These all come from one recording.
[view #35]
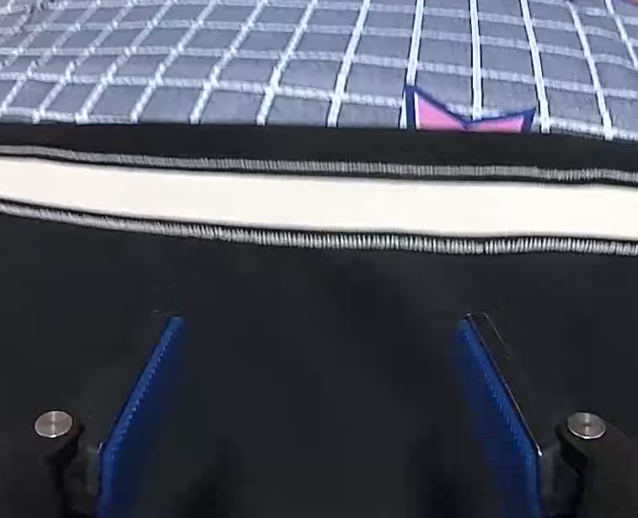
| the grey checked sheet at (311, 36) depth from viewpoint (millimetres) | 344 |
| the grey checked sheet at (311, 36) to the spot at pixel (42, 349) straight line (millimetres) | 270 |
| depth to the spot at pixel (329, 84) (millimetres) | 310 |
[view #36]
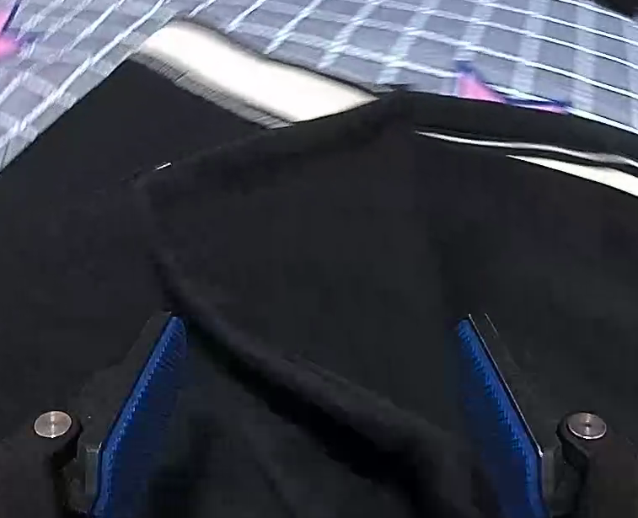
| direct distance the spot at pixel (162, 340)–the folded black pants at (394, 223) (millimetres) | 132 |
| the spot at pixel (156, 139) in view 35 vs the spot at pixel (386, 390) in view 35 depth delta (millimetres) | 92 |
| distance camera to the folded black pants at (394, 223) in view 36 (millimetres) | 215 |
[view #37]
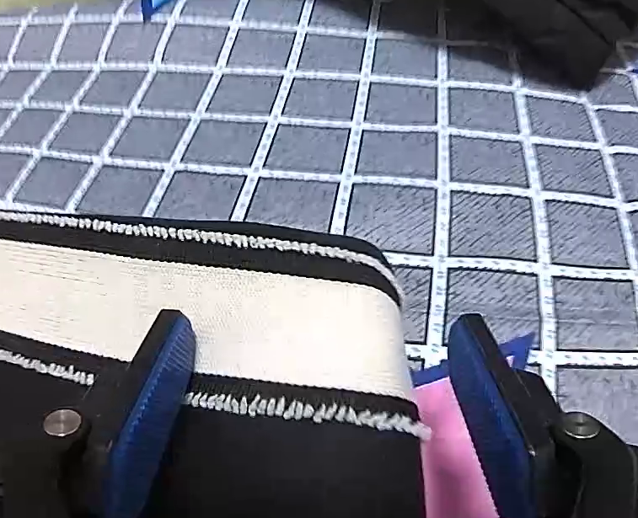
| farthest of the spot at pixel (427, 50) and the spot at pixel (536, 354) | spot at pixel (427, 50) |
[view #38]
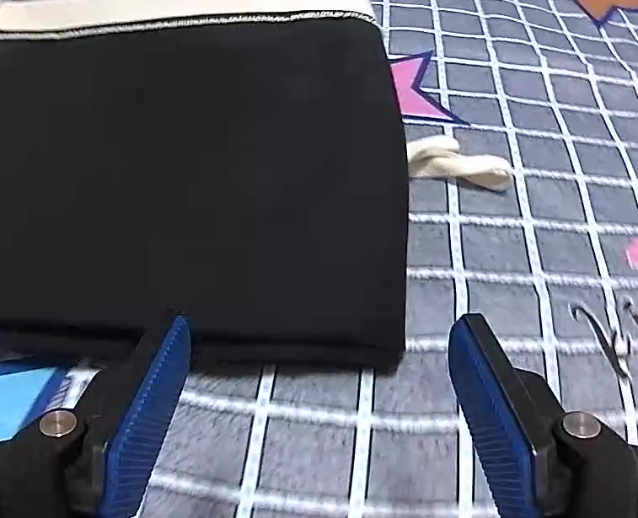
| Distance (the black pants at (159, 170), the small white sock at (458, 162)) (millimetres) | 164 |
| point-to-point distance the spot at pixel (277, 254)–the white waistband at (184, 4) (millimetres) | 196 |
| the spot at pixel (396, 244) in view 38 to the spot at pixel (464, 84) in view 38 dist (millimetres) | 181 |
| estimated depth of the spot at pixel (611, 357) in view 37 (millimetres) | 170 |
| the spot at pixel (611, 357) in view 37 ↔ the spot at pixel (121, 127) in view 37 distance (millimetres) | 257 |
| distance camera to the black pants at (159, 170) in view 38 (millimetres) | 239 |
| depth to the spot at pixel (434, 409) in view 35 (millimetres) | 177 |
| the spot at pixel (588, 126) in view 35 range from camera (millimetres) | 277 |
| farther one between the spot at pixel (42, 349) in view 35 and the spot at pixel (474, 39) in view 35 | spot at pixel (474, 39) in view 35 |
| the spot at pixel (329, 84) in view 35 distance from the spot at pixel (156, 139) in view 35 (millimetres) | 112 |
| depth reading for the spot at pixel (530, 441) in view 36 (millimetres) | 76 |
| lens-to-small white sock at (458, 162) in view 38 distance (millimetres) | 285 |
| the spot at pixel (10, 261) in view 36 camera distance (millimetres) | 192 |
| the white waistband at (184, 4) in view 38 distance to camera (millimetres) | 301 |
